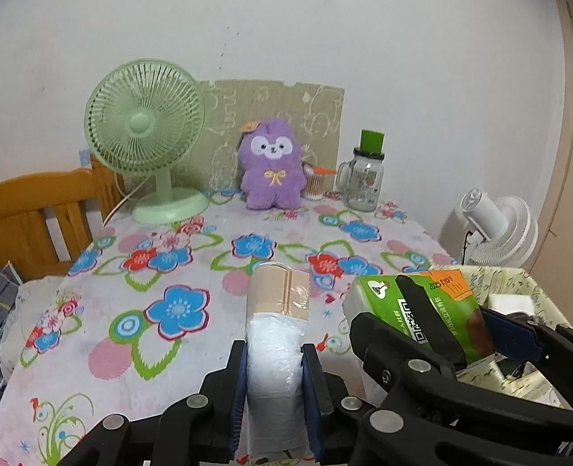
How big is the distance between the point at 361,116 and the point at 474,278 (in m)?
0.542

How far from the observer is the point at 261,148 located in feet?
1.931

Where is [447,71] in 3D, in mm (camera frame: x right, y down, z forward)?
(480, -508, 623)

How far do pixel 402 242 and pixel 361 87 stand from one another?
1.372ft

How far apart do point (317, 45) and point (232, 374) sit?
2.359ft

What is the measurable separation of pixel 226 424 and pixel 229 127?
0.669m

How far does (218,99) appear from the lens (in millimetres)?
601

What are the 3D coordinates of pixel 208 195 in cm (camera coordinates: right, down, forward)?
(-19.1, -9.6, 66.3)

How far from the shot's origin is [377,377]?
8.1 cm

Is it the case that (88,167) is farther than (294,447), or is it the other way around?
(88,167)

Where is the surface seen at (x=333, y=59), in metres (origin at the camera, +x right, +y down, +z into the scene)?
(0.123, -0.444, 0.593)

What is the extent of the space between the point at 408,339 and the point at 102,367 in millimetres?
296

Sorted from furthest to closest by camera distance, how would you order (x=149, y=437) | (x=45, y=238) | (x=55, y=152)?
(x=45, y=238), (x=55, y=152), (x=149, y=437)

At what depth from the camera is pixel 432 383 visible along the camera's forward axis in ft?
0.180

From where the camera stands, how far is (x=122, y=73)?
0.344 m

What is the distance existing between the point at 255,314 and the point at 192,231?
0.413 m

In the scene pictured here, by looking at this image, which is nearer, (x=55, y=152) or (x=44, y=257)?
(x=55, y=152)

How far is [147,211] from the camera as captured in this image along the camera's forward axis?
527mm

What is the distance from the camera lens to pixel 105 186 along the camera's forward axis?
23.20 inches

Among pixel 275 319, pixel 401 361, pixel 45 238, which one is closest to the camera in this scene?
pixel 401 361

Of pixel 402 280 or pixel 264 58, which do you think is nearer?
pixel 402 280

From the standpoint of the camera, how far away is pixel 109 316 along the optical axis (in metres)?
0.290

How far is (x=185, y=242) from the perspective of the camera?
461mm
